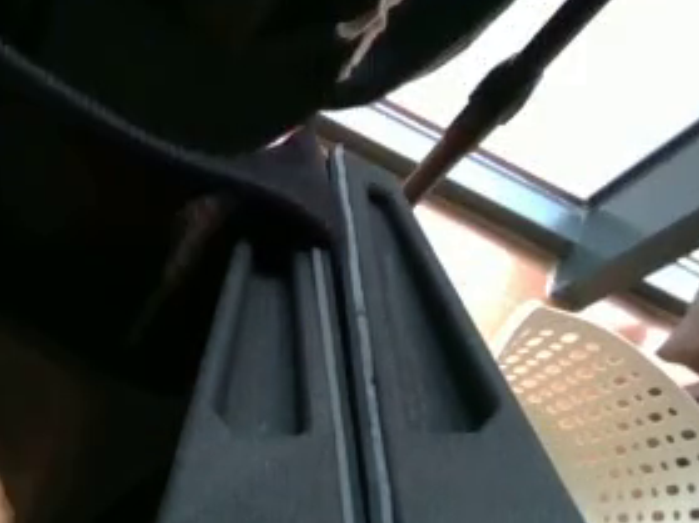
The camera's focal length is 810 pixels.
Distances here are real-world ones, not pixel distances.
* **measured distance the spot at pixel [369, 143] to the spot at pixel [349, 131]:** 38 millimetres
* **farther from lens, the spot at pixel [369, 143] or the spot at pixel [419, 31]:** the spot at pixel [369, 143]
* **real distance the spot at pixel [690, 188] to the spot at pixel [419, 31]:** 716 millimetres
* **the spot at pixel [379, 8] to the spot at pixel [479, 253] dist:** 941 millimetres
* **the spot at pixel [379, 8] distance from viewpoint:** 454 millimetres
* **closer to viewer the spot at pixel [479, 253] vs the spot at pixel [434, 38]:** the spot at pixel [434, 38]
* **the spot at pixel [349, 131] range from camera:** 1320 millimetres
* **lens-to-spot at pixel [690, 188] distance:** 1128 millimetres
